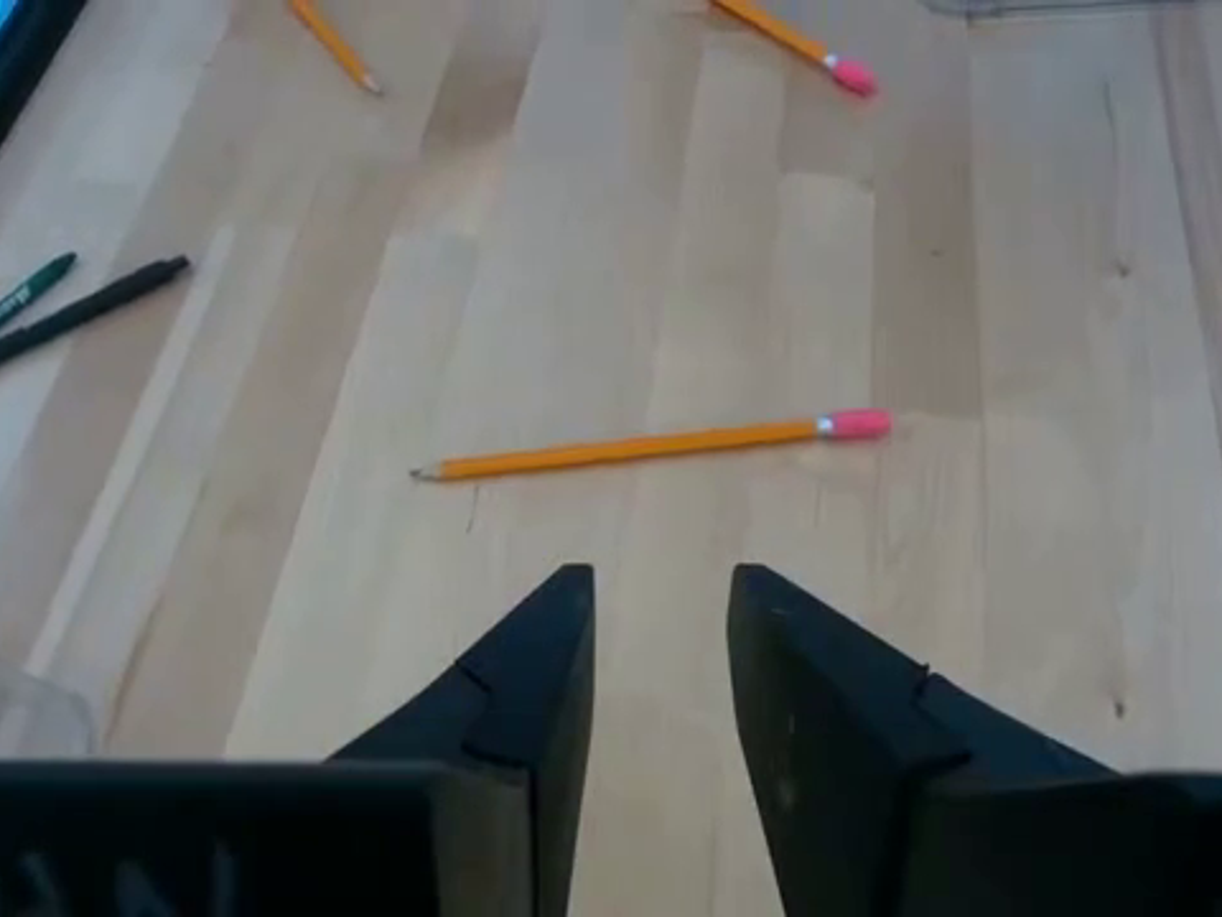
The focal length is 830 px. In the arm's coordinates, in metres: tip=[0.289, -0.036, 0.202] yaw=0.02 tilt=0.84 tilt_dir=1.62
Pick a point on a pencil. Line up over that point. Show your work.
Pencil: at (645, 452)
Going straight down, the gripper lands at: (647, 797)
Gap right in the image ≈ 0.004 m
Gap up in the image ≈ 0.136 m
Image right, in the arm's axes = (cos(yaw), sin(yaw)) = (cos(0.02), sin(0.02)) = (1.000, 0.020)
Image up, in the arm's axes = (-sin(yaw), cos(yaw)) = (-0.020, 1.000)
Move = gap right × image right + gap up × image up = 0.004 × (1.000, 0.020) + 0.136 × (-0.020, 1.000) = (0.001, 0.136) m
Goal = tip + move = (0.289, -0.036) + (0.001, 0.136) = (0.290, 0.100) m
Distance to move = √(0.001² + 0.136²) = 0.136 m
Already lined up (within 0.02 m)? 0.136 ≥ 0.02, so no
